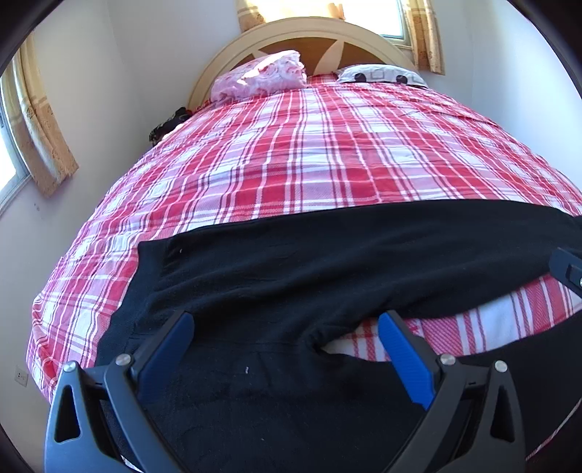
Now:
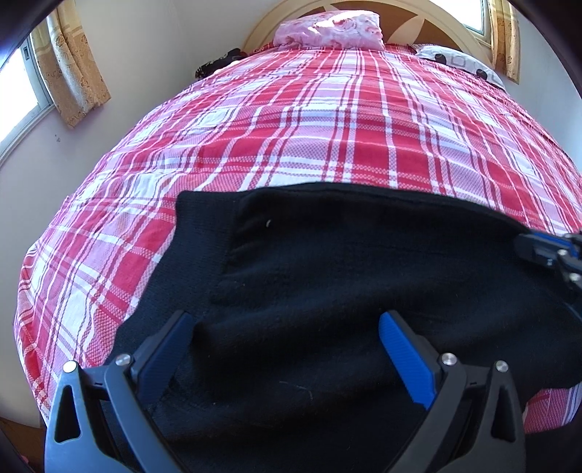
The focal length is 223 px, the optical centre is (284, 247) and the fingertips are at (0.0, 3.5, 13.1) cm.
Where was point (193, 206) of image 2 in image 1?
[146, 249]
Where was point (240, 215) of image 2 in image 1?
[167, 249]
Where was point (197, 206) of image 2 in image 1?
[148, 248]
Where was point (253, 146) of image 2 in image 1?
[180, 208]
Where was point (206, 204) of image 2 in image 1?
[151, 245]
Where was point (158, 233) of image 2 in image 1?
[131, 268]
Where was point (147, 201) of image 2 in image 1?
[122, 252]
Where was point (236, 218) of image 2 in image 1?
[166, 251]
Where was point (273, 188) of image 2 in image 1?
[187, 232]
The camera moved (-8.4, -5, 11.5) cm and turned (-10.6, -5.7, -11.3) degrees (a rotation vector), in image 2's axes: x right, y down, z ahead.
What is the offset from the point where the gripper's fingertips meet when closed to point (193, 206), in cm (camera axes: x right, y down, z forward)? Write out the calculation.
Same point in image 1: (146, 249)
Lens distortion: too large to triangulate
Depth by eye ≈ 14.5 cm
Right of the camera ≈ -6.4 cm
Down from the camera ≈ -2.9 cm
Offset = (right, down, depth) − fingertips = (-6.4, -2.9, 14.5) − (0.0, 3.5, 13.1) = (-6.4, -6.4, 1.4) cm
Between the fingers? no
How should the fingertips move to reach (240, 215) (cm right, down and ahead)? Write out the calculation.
Same point in image 1: (167, 249)
Lens distortion: too large to triangulate
Depth by eye ≈ 13.7 cm
Right of the camera = (x − centre x) × depth ÷ focal length = (240 − 284) × 13.7 ÷ 223 = -2.7 cm
Down from the camera = (y − centre y) × depth ÷ focal length = (215 − 247) × 13.7 ÷ 223 = -2.0 cm
Offset = (right, down, depth) − fingertips = (-2.7, -2.0, 13.7) − (0.0, 3.5, 13.1) = (-2.7, -5.5, 0.6) cm
Between the fingers? no
